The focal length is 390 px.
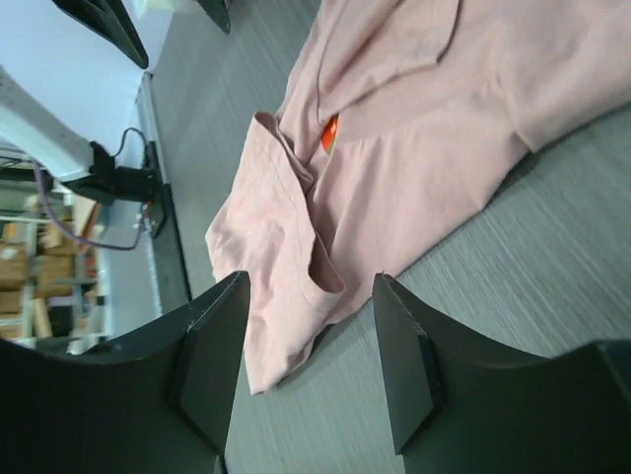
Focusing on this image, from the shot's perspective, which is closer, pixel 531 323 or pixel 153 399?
pixel 153 399

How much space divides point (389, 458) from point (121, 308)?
782 mm

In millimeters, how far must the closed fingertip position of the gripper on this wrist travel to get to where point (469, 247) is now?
119

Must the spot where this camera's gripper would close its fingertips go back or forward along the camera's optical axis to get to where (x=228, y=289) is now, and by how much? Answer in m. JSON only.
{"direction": "back", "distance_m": 0.027}

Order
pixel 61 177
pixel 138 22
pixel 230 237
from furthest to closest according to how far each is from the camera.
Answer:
pixel 138 22 > pixel 61 177 > pixel 230 237

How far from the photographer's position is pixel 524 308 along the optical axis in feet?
0.652

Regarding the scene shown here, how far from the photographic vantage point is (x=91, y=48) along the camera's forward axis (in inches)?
30.92

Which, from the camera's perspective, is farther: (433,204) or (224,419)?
(433,204)

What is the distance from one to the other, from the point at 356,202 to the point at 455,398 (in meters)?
0.219

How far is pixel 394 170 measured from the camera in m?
0.258

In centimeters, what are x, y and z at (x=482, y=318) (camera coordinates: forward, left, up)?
(21.6, -9.3, -4.6)

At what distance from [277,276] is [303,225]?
6.5 centimetres

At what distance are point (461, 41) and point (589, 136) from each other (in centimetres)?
9.2

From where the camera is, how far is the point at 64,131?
1.830ft

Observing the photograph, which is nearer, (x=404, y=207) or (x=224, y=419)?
(x=224, y=419)

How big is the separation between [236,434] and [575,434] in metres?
0.454

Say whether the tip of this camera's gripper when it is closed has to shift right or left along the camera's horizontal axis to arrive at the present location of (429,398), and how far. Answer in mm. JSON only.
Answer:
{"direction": "right", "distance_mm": 26}

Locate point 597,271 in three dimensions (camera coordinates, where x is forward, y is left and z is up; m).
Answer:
(0.175, -0.128, -0.016)

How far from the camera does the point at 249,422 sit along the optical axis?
0.409 meters

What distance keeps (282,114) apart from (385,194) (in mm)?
171

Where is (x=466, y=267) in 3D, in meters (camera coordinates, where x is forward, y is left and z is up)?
(0.226, -0.088, -0.018)

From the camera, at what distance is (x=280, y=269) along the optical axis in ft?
1.123

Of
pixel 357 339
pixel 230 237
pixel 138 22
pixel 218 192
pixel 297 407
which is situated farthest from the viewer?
pixel 138 22

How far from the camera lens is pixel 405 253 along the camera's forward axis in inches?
9.88

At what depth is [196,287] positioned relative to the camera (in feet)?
1.787

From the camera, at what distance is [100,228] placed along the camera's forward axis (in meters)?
1.099

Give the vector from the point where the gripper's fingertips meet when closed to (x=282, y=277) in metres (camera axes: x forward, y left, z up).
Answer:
(0.185, 0.027, -0.018)
